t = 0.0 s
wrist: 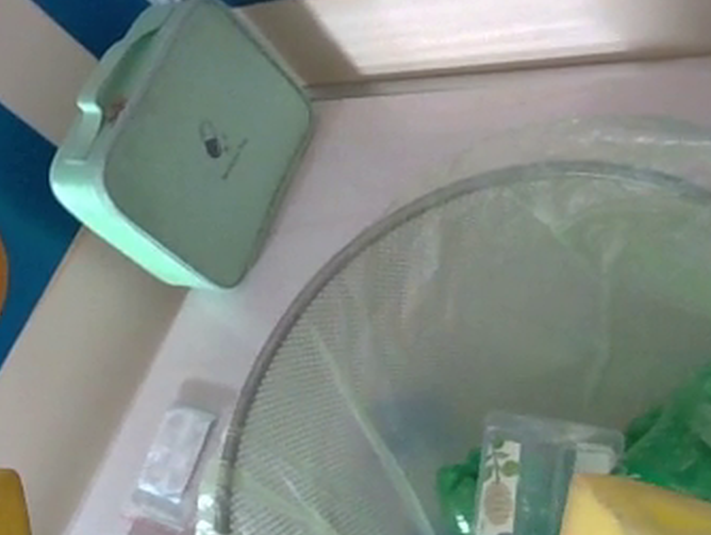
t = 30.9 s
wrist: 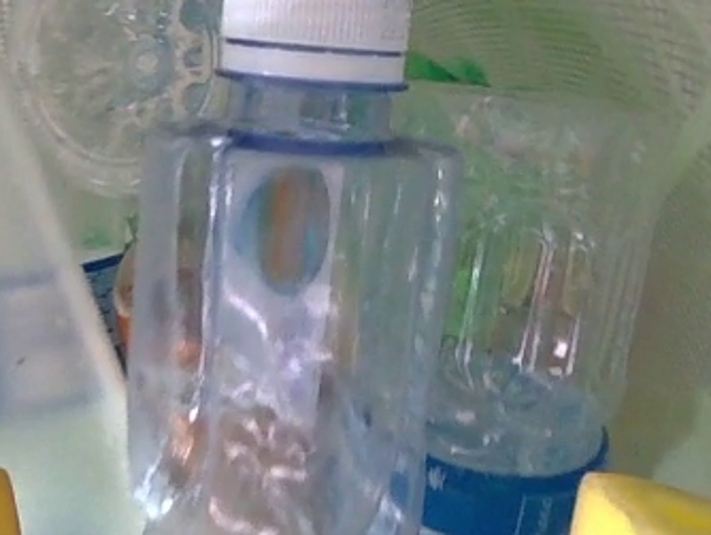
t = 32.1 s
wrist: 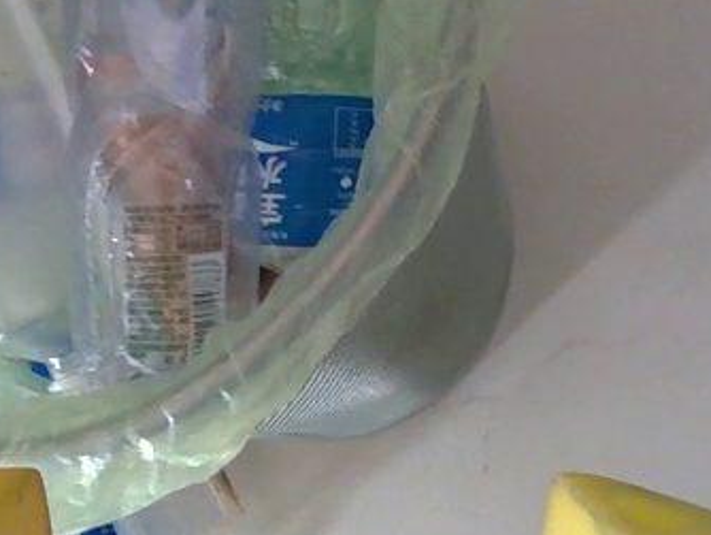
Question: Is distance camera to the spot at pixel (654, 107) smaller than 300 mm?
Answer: nope

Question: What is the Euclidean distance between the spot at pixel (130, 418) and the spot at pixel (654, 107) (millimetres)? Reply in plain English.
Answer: The vector from the spot at pixel (130, 418) to the spot at pixel (654, 107) has a length of 365 mm.

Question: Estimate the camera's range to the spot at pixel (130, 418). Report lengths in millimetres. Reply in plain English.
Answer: Along the camera's viewing axis, the spot at pixel (130, 418) is 191 mm out.

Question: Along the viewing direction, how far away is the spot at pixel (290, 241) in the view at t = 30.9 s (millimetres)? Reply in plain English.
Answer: From the lens, the spot at pixel (290, 241) in the view at t = 30.9 s is about 131 mm away.

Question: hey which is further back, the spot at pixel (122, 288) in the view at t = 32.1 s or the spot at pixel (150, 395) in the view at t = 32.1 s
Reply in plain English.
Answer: Given the spot at pixel (122, 288) in the view at t = 32.1 s and the spot at pixel (150, 395) in the view at t = 32.1 s, the farther one from the lens is the spot at pixel (122, 288) in the view at t = 32.1 s.

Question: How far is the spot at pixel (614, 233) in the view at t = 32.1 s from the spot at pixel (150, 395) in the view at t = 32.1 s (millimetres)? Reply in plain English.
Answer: In the real scene, the spot at pixel (614, 233) in the view at t = 32.1 s and the spot at pixel (150, 395) in the view at t = 32.1 s are separated by 319 mm, point to point.

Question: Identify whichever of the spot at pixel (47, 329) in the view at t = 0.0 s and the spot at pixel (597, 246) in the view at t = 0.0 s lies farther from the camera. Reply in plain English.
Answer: Out of the spot at pixel (47, 329) in the view at t = 0.0 s and the spot at pixel (597, 246) in the view at t = 0.0 s, the one further from the camera is the spot at pixel (47, 329) in the view at t = 0.0 s.

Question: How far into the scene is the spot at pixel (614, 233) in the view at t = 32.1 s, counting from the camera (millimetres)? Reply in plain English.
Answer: Relative to the camera, the spot at pixel (614, 233) in the view at t = 32.1 s sits at a depth of 452 mm.

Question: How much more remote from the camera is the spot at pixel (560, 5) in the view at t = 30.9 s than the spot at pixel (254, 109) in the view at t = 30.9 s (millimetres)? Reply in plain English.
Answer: Subtracting the depth of the spot at pixel (254, 109) in the view at t = 30.9 s from that of the spot at pixel (560, 5) in the view at t = 30.9 s gives 46 mm.

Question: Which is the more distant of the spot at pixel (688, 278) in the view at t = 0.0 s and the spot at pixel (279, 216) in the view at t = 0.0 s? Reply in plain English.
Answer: Between the spot at pixel (688, 278) in the view at t = 0.0 s and the spot at pixel (279, 216) in the view at t = 0.0 s, the more distant from the lens is the spot at pixel (279, 216) in the view at t = 0.0 s.

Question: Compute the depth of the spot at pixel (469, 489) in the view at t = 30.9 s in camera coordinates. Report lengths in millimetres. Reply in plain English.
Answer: From where the picture was taken, the spot at pixel (469, 489) in the view at t = 30.9 s is about 178 mm away.

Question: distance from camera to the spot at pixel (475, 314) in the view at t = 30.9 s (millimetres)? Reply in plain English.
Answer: The distance from the camera to the spot at pixel (475, 314) in the view at t = 30.9 s is 173 mm.

